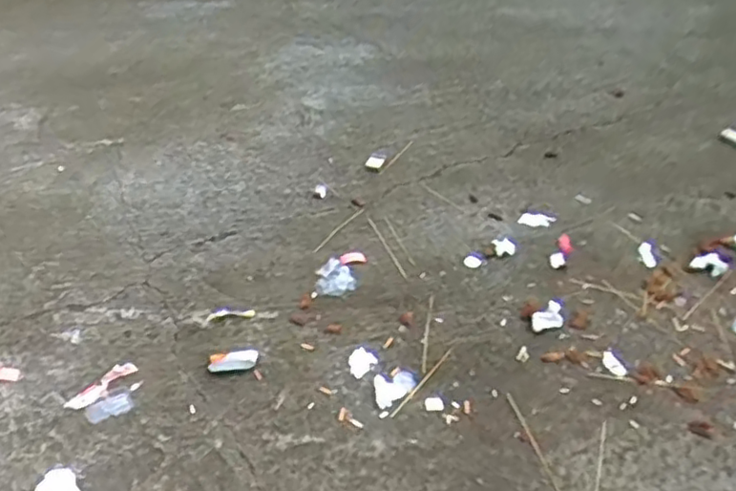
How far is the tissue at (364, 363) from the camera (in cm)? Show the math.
Endpoints: (350, 373), (373, 352)
Physical size ~ 8.6 cm
Size in the image = sqrt((373 - 350)**2 + (373 - 352)**2) = 31 px
Focal length ~ 670 px
Distance = focal length * physical size / size in the image = 670 * 8.6 / 31 = 185.9 cm
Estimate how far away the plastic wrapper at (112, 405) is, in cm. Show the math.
Endpoints: (84, 415), (131, 398)
Physical size ~ 13.3 cm
Size in the image = sqrt((131 - 84)**2 + (415 - 398)**2) = 50 px
Distance = focal length * physical size / size in the image = 670 * 13.3 / 50 = 178.2 cm
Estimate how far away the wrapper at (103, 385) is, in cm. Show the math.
Endpoints: (71, 409), (133, 363)
Physical size ~ 20.7 cm
Size in the image = sqrt((133 - 71)**2 + (409 - 363)**2) = 77 px
Distance = focal length * physical size / size in the image = 670 * 20.7 / 77 = 180.1 cm
